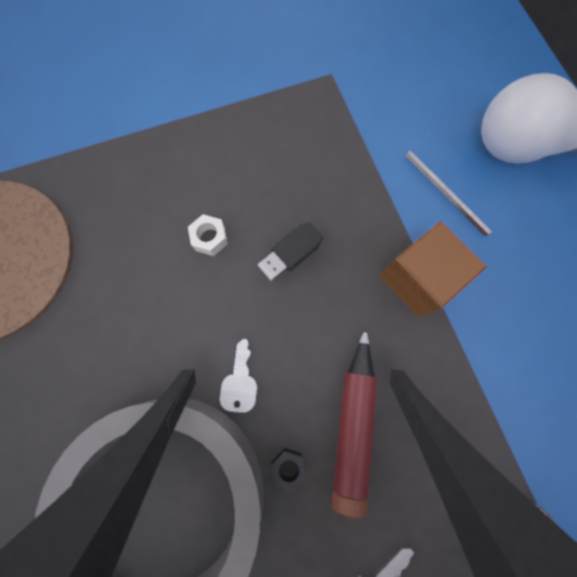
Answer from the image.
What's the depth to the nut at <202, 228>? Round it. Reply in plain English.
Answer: It's roughly 20 cm from the lens.
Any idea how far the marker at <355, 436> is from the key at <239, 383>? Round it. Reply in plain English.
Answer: Around 6 cm.
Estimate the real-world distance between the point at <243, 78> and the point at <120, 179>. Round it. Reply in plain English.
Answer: 11 cm or so.
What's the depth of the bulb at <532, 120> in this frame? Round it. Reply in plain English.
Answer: I'd say 18 cm.
